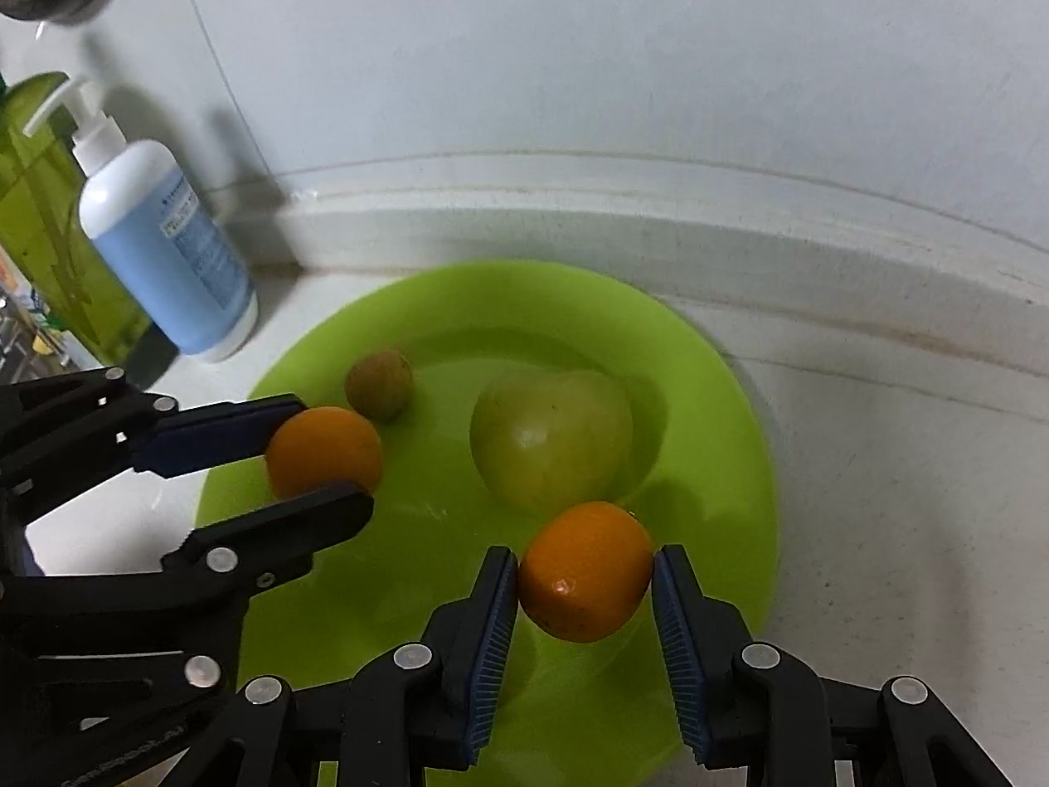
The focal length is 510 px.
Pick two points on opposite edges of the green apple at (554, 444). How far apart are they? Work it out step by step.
Actual span: about 4.9 cm
Opposite edges: (470, 442), (633, 447)
Apparent span = sqrt((633 - 470)^2 + (447 - 442)^2) = 163 px
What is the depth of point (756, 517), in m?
0.15
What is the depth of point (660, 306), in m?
0.19
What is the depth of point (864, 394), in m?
0.19
